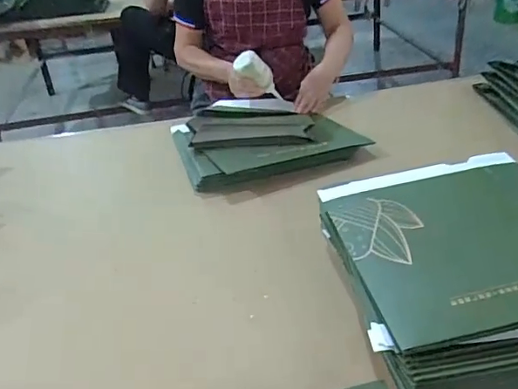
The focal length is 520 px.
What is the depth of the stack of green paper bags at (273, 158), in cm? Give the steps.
Opposite edges: (190, 182), (371, 139)
Real size: about 40.1 cm
Apparent size = sqrt((371 - 190)^2 + (182 - 139)^2) = 186 px
Distance from the camera = focal length * real size / apparent size = 520 * 40.1 / 186 = 112.1 cm
